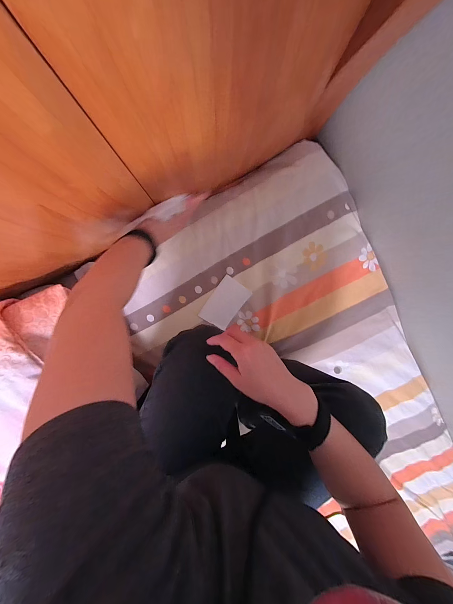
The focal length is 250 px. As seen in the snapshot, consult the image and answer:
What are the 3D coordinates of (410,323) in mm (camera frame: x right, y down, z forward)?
(515, 61, 687)

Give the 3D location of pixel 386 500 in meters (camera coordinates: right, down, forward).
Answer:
(0.205, 0.254, 0.314)

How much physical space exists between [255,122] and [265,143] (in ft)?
0.370

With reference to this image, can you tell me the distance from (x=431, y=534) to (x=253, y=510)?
108.2 cm

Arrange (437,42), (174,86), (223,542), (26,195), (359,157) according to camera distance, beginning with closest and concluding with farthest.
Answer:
1. (223,542)
2. (174,86)
3. (26,195)
4. (437,42)
5. (359,157)

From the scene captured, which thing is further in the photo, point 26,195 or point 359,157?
point 359,157

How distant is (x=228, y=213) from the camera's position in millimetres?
602

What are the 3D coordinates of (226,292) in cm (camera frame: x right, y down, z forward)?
(0.0, -2.5, 66.4)

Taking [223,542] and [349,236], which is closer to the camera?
[223,542]

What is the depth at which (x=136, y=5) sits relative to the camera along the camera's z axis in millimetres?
163

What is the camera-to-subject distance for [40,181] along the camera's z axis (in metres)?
0.254

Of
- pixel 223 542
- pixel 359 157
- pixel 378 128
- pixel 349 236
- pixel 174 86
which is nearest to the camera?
pixel 223 542

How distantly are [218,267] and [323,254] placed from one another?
278mm

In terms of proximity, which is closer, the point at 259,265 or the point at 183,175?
the point at 183,175

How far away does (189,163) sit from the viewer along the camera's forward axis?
1.209 ft

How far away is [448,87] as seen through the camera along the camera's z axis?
34.3cm

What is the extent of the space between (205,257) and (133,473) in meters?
0.513

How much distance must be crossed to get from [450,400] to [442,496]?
1.225ft

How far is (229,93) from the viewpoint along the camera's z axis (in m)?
0.271

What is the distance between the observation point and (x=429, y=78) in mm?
358

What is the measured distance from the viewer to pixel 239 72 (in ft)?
0.828

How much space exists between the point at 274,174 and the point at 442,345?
0.606m

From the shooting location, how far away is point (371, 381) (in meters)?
0.736
